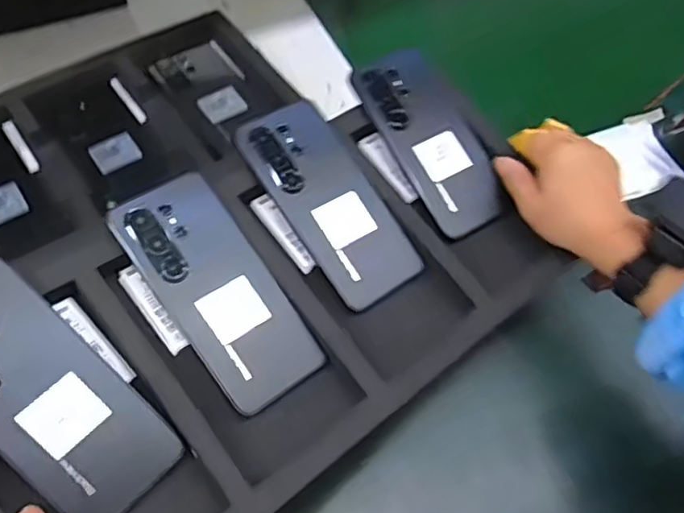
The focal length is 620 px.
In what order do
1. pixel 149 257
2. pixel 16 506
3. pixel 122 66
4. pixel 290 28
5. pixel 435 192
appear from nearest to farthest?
1. pixel 16 506
2. pixel 149 257
3. pixel 435 192
4. pixel 122 66
5. pixel 290 28

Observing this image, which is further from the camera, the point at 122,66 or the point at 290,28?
the point at 290,28

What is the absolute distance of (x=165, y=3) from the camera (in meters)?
0.800

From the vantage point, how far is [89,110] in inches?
25.93

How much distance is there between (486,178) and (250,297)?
9.39 inches

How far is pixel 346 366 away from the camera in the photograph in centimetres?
44.0

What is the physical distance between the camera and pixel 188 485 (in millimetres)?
389

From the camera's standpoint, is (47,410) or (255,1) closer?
(47,410)

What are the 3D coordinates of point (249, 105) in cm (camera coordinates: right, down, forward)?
(-9.6, -15.6, 66.8)

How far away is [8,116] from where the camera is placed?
646 millimetres

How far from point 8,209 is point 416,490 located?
441 mm

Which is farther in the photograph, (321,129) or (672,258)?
(321,129)

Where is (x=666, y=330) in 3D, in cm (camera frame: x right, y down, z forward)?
(22.8, 5.2, 42.7)

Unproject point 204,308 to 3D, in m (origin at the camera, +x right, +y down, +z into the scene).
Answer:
(-0.095, 0.037, 0.430)

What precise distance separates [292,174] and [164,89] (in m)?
0.265

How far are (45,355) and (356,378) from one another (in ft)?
0.660

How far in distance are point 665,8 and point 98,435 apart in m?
1.125

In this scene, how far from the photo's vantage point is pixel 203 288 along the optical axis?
1.431ft

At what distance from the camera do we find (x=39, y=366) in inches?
15.03

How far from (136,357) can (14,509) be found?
0.363 feet

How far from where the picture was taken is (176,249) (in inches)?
17.26

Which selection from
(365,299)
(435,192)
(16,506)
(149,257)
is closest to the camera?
(16,506)

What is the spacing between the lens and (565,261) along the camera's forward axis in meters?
0.525
